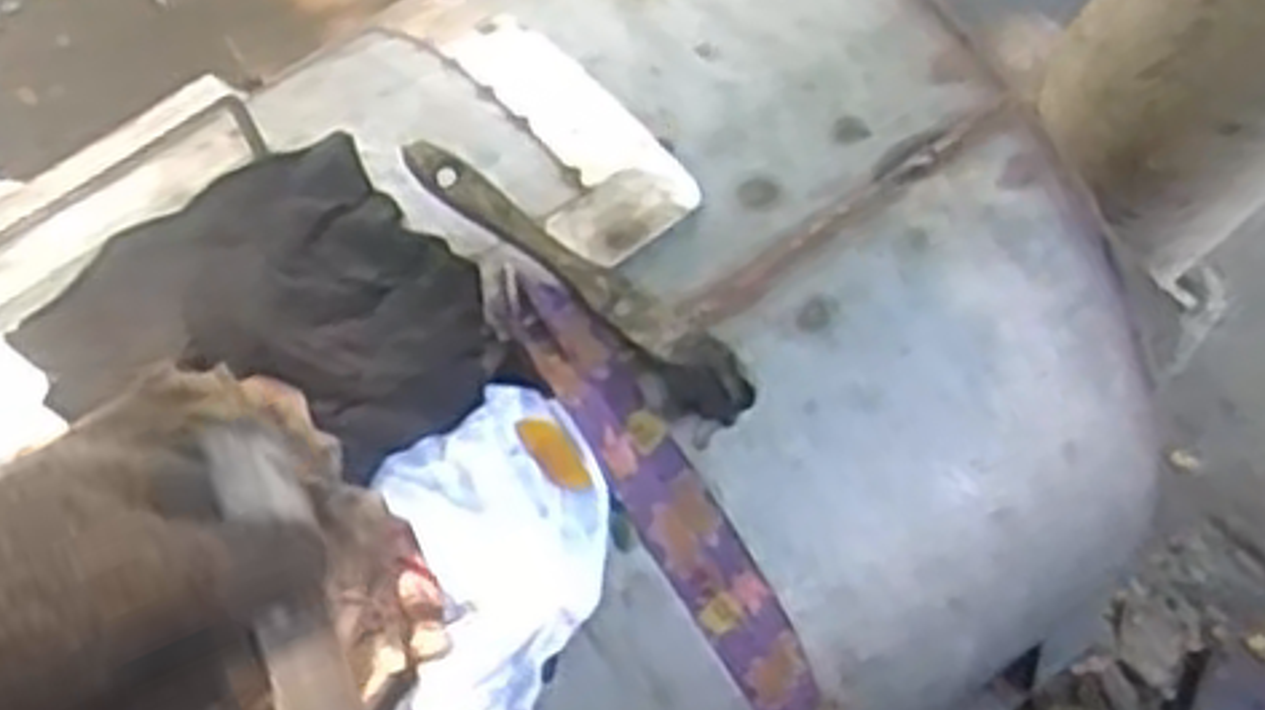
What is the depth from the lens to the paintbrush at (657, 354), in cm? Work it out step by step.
Opposite edges: (422, 142), (733, 426)
Physical size across the line of sight ≈ 18.0 cm
Size in the image = √((733 - 422)² + (426 - 142)²) = 421 px
Focal length ≈ 1690 px
Depth = focal length × physical size / size in the image = 1690 × 18.0 / 421 = 72.3 cm
